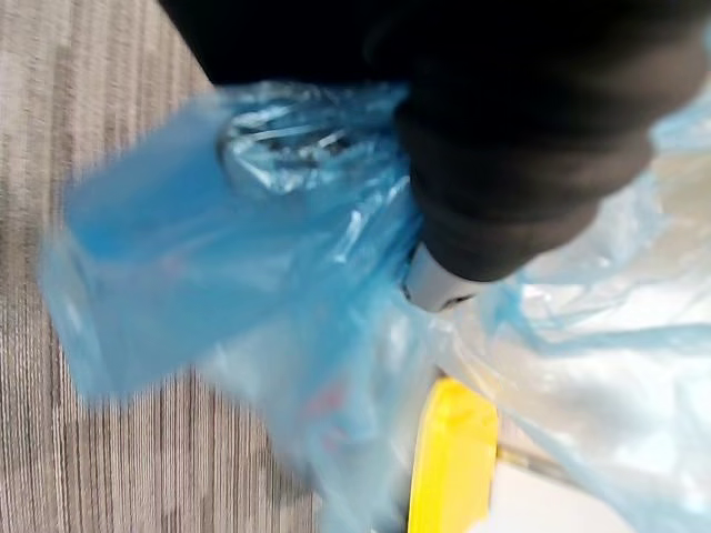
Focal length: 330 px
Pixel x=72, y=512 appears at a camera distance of 52.8 cm.
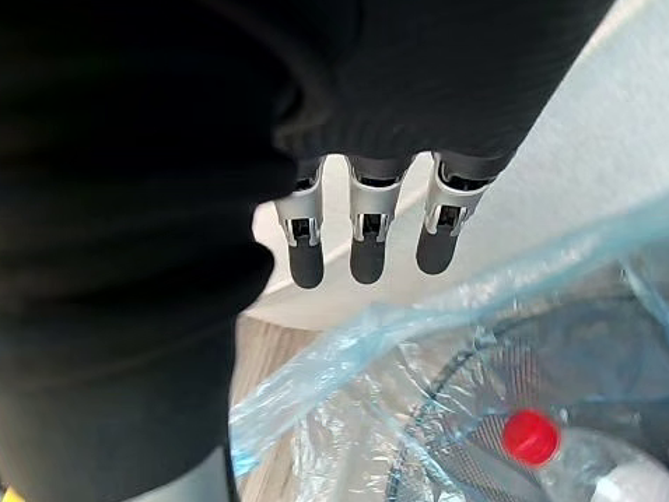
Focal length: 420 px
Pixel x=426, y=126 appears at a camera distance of 7.6 cm.
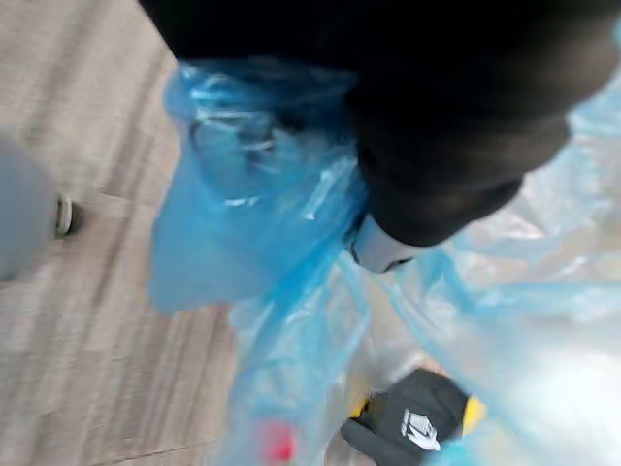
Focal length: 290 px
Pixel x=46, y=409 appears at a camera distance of 47.1 cm.
